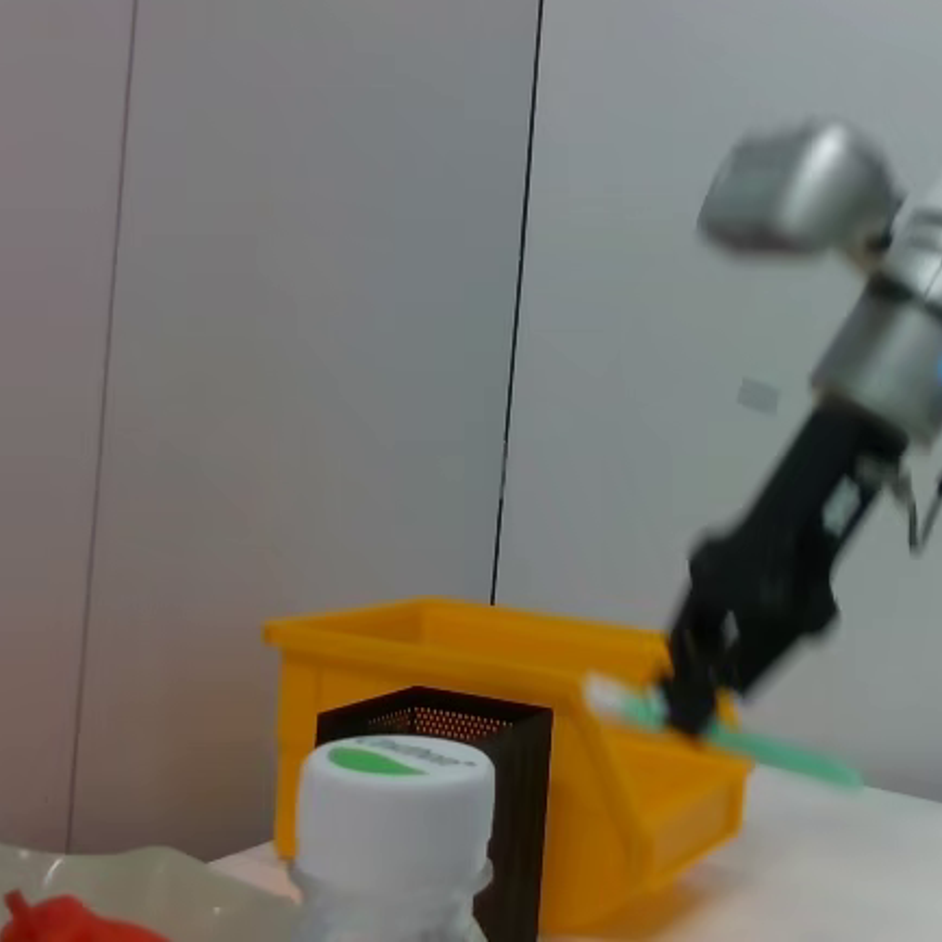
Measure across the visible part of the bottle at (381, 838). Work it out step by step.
True size ≈ 3.0 cm
Endpoints: (298, 838), (489, 838)
Size in pixels = 489 - 298 = 191 px
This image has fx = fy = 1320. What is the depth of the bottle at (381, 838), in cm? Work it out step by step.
Distance from the camera = focal length * true size / size in pixels = 1320 * 3.0 / 191 = 20.7 cm
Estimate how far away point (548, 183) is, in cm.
99.9
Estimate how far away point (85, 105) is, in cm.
62.1
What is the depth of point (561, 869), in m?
0.592
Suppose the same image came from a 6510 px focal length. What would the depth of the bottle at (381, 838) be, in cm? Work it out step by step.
Distance from the camera = focal length * true size / size in pixels = 6510 * 3.0 / 191 = 102.3 cm
